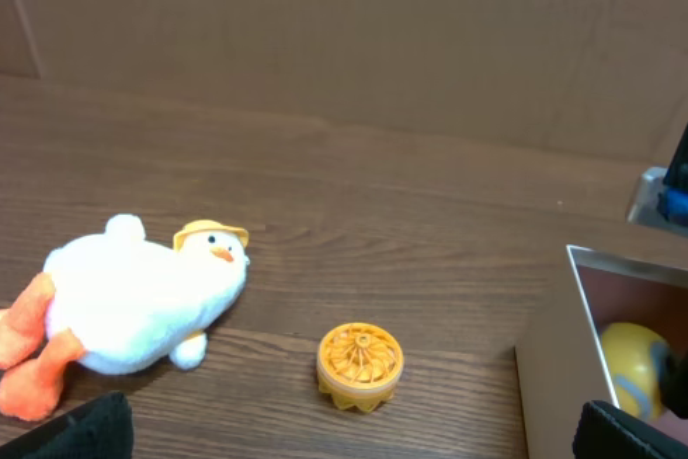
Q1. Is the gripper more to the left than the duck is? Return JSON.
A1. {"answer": false}

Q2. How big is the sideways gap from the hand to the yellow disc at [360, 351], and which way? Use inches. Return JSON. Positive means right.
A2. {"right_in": 0.1}

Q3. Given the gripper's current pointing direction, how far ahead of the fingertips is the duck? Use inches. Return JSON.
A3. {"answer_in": 5.2}

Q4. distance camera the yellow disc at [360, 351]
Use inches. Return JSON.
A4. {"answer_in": 10.8}

